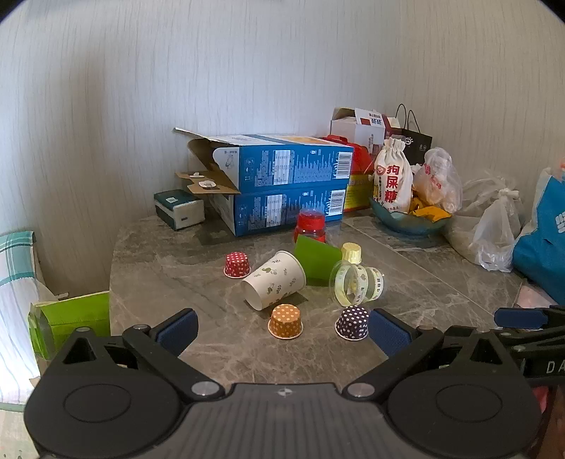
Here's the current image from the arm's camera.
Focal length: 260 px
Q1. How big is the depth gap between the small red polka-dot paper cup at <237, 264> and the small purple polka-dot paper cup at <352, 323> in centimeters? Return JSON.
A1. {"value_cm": 11.2}

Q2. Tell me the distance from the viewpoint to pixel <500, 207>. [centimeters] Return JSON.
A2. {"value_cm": 51.6}

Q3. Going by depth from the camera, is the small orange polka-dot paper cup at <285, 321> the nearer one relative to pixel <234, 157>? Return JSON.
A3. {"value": true}

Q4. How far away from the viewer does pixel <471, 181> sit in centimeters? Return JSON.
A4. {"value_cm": 58.5}

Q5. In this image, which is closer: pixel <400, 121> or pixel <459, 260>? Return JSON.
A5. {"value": "pixel <459, 260>"}

